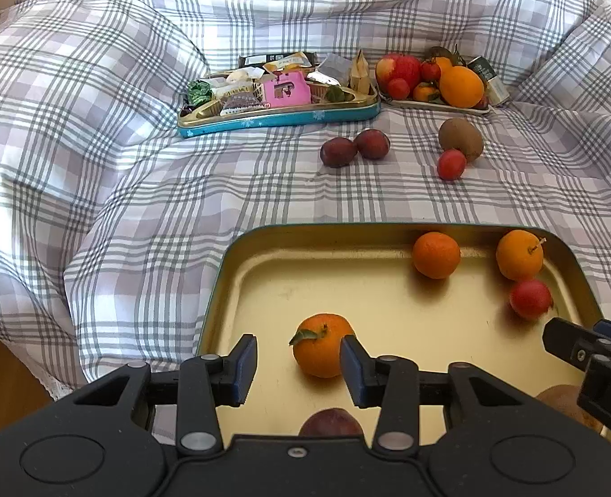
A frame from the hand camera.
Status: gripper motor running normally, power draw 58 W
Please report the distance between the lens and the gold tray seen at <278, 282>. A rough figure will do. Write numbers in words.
twenty-seven centimetres
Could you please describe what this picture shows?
A black gripper hovers over a gold-coloured tray holding orange citrus fruits and other round produce, with more produce and a tray of wrapped snacks behind it.
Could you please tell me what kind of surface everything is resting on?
Everything rests on a checked cloth in white, grey and purplish tones.
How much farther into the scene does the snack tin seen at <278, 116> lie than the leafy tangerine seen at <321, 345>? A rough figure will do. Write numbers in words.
twenty-four centimetres
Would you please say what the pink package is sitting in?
A blue-sided tray of snacks
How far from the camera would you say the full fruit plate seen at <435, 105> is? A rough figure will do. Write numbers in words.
forty-five centimetres
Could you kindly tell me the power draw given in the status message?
58 W
